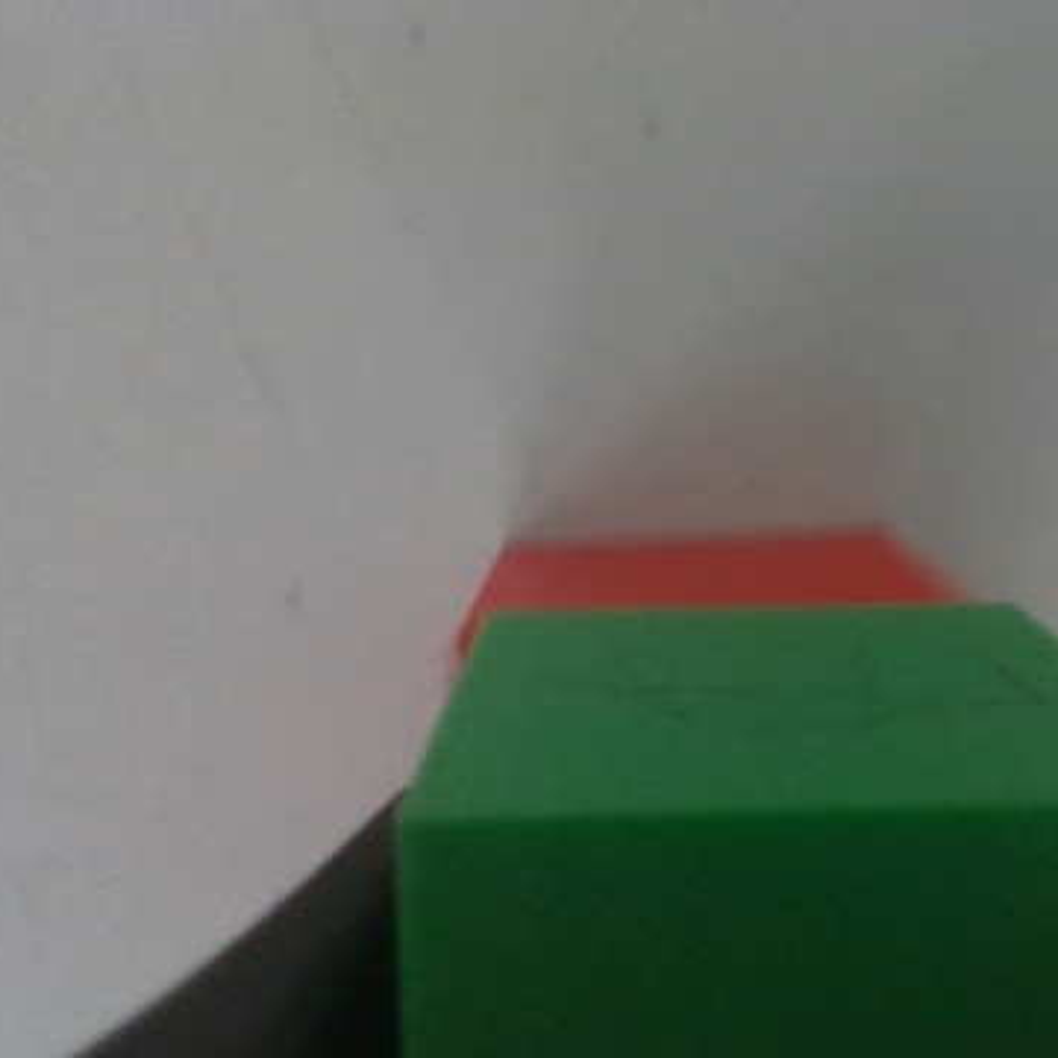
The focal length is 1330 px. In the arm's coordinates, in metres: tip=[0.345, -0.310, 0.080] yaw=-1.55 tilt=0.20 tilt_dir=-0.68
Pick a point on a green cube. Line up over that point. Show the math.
Green cube: at (818, 809)
Going straight down, the gripper lands at: (704, 678)
Gap right in the image ~ -0.002 m
Gap up in the image ~ 0.020 m, ignoring height (the point only appears below the landing spot because of the viewpoint)
Image right, in the arm's axes = (cos(yaw), sin(yaw)) = (cos(-1.55), sin(-1.55)) = (0.021, -1.000)
Image up, in the arm's axes = (-sin(yaw), cos(yaw)) = (1.000, 0.021)
Move = gap right * image right + gap up * image up = -0.002 * (0.021, -1.000) + 0.020 * (1.000, 0.021) = (0.020, 0.002) m
Goal = tip + move = (0.345, -0.310) + (0.020, 0.002) = (0.365, -0.308) m
Length of the move = sqrt(0.020**2 + 0.002**2) = 0.02010 m
Lined up before moving (within 0.02 m)? 0.02010 >= 0.02, so no
